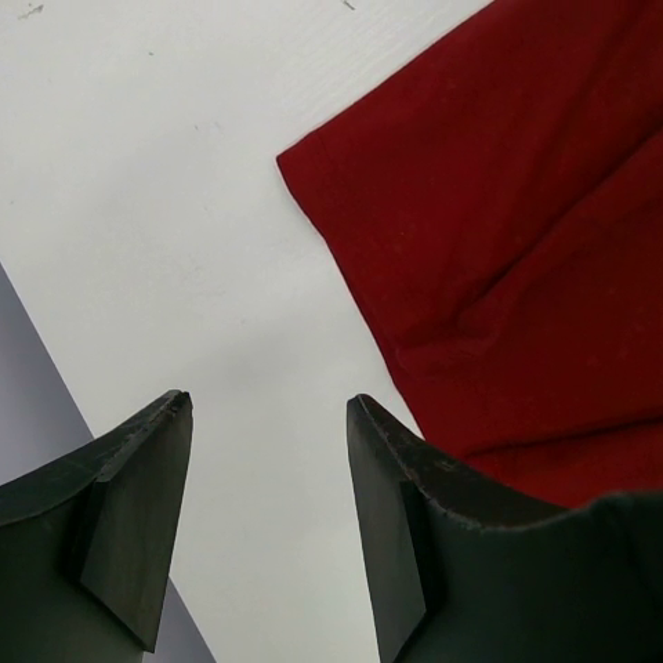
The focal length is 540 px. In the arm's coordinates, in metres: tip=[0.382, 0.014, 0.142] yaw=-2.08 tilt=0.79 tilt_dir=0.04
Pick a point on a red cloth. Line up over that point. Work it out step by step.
Red cloth: at (517, 200)
Going straight down, the gripper lands at: (389, 320)
Gap right in the image ≈ 0.050 m
Gap up in the image ≈ 0.053 m
Image right, in the arm's axes = (cos(yaw), sin(yaw)) = (cos(-2.08), sin(-2.08)) = (-0.487, -0.873)
Image up, in the arm's axes = (-sin(yaw), cos(yaw)) = (0.873, -0.487)
Move = gap right × image right + gap up × image up = 0.050 × (-0.487, -0.873) + 0.053 × (0.873, -0.487) = (0.022, -0.069) m
New position = tip + move = (0.382, 0.014) + (0.022, -0.069) = (0.404, -0.055) m
Distance to move = √(0.022² + (-0.069)²) = 0.072 m
Already lined up (within 0.02 m)? 0.072 ≥ 0.02, so no
